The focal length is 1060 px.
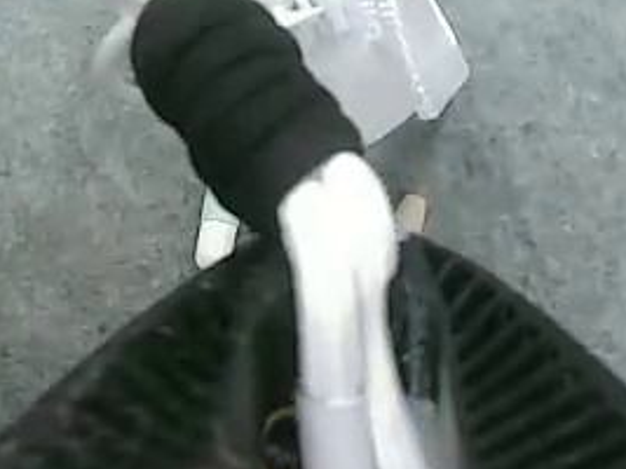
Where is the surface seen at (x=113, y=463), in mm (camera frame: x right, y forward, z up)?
(-17, 96, -19)

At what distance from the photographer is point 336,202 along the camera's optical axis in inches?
5.00

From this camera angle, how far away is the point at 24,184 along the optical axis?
332mm

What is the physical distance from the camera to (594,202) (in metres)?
0.38

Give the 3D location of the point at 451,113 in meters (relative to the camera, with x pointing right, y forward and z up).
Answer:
(0.048, 0.368, 0.042)

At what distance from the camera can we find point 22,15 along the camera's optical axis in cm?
34.0

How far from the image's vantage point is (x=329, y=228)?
125 millimetres

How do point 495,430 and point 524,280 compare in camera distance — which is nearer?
point 495,430

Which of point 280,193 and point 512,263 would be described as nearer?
point 280,193

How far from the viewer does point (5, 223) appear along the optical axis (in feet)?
1.08

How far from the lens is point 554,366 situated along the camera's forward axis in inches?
4.24

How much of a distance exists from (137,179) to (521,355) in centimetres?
24.4

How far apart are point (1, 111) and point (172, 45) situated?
0.22 m

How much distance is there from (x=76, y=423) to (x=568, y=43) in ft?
1.05

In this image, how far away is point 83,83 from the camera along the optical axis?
0.34 metres

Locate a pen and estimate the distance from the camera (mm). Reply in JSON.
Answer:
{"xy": [226, 90], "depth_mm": 127}

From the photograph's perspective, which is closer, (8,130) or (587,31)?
(8,130)

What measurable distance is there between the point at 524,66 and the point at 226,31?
0.27m
